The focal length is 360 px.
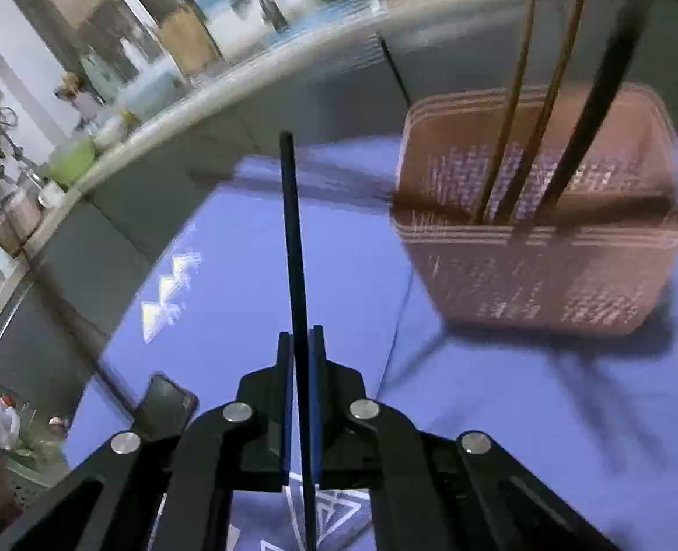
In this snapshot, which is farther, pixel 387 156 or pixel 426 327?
pixel 387 156

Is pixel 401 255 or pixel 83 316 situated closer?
pixel 401 255

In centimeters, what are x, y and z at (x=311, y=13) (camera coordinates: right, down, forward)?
(-6.1, -76.7, 85.2)

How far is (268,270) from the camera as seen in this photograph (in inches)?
14.89

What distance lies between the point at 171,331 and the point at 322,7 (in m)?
0.987

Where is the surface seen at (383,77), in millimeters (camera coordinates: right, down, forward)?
(96, -386, 630)

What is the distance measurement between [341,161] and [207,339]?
276 mm

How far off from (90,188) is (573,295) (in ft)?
4.274

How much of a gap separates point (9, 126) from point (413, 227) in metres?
1.872

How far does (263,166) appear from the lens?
55.0 cm

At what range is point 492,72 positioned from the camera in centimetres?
57.6

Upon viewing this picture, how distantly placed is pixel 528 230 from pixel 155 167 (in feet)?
3.250

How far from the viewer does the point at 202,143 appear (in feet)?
2.637

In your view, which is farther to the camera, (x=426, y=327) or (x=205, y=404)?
(x=205, y=404)

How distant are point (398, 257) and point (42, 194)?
50.97 inches

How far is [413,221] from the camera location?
183 mm

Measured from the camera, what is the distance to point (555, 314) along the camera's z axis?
197 mm

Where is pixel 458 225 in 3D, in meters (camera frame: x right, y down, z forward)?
(0.059, -0.024, 0.169)

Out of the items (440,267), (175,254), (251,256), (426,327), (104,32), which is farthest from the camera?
(104,32)

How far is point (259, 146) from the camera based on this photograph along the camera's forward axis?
79.8cm

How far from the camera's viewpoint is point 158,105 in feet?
3.500

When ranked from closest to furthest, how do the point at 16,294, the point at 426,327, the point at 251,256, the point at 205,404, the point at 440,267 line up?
the point at 440,267, the point at 426,327, the point at 205,404, the point at 251,256, the point at 16,294

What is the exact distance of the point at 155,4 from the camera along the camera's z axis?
0.969m
